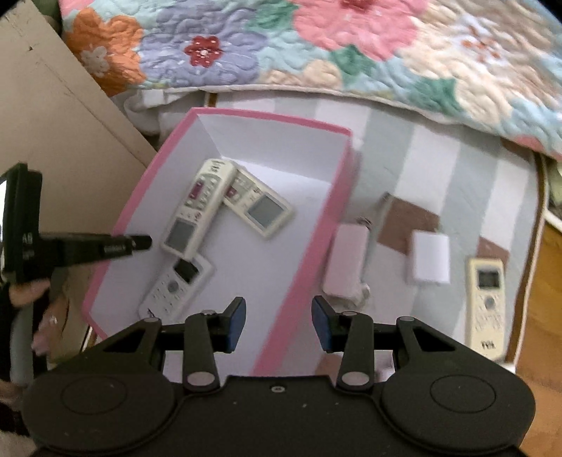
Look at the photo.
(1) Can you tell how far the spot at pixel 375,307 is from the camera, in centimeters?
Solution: It's roughly 28.2 cm from the lens.
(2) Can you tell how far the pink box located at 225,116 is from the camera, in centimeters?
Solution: It's roughly 29.1 cm from the lens.
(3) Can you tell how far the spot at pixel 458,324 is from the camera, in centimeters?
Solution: It's roughly 25.3 cm from the lens.
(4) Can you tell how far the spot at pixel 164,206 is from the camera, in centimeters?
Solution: It's roughly 31.8 cm from the lens.
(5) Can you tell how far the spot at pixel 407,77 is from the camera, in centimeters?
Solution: It's roughly 21.5 cm from the lens.
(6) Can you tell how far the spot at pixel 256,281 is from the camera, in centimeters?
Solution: It's roughly 32.1 cm from the lens.
